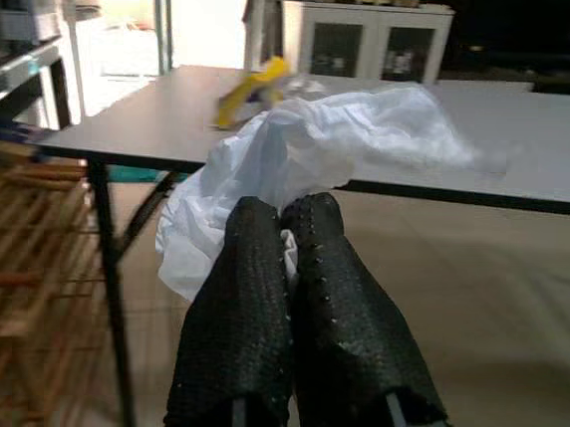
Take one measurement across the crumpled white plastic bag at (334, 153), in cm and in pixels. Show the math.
True size ≈ 8.9 cm
Edge pixels: (156, 238), (438, 105)
Size in pixels = √((438 − 156)² + (238 − 105)²) = 312 px
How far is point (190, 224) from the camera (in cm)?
11.7
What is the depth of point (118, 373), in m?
0.79
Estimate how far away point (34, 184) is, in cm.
92.8
